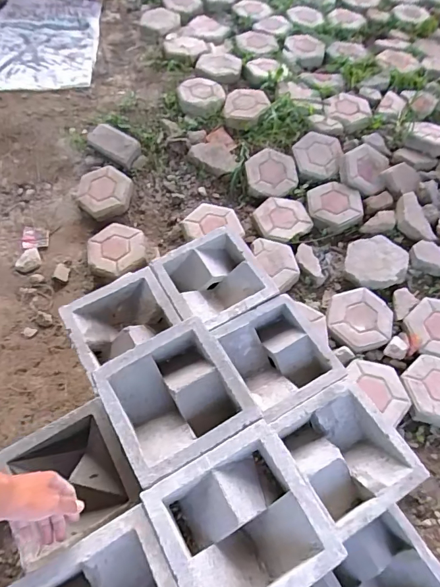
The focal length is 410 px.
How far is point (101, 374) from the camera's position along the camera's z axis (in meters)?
0.647

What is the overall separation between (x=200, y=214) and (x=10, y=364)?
0.798m

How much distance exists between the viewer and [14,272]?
146.0 centimetres

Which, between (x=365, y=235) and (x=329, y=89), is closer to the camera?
(x=365, y=235)

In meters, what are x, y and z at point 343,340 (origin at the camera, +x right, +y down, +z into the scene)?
(0.392, 0.150, 1.311)

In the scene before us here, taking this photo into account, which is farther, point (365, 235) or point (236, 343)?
point (365, 235)

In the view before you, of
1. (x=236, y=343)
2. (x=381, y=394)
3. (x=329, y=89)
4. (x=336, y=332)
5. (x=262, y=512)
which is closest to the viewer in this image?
(x=262, y=512)

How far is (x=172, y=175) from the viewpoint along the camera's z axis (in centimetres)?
164.7

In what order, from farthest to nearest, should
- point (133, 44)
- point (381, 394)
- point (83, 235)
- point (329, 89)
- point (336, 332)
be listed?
1. point (133, 44)
2. point (329, 89)
3. point (83, 235)
4. point (336, 332)
5. point (381, 394)

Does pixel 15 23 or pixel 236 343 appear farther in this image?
pixel 15 23

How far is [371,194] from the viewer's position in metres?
1.593

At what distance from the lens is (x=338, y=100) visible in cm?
189.8

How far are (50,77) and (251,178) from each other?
1023mm

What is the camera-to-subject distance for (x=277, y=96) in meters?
1.777

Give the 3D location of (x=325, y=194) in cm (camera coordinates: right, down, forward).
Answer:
(41.0, -38.2, 160.2)

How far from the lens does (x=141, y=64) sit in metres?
2.009

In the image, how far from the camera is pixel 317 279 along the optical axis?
57.08 inches

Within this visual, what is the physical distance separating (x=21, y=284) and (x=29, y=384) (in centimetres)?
37.7

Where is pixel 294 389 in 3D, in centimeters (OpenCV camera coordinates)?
(13.6, 17.5, 75.3)

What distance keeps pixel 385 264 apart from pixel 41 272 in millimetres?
1202

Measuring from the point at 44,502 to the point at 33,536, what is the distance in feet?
0.607

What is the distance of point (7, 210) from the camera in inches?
61.68

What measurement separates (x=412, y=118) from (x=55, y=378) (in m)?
1.773
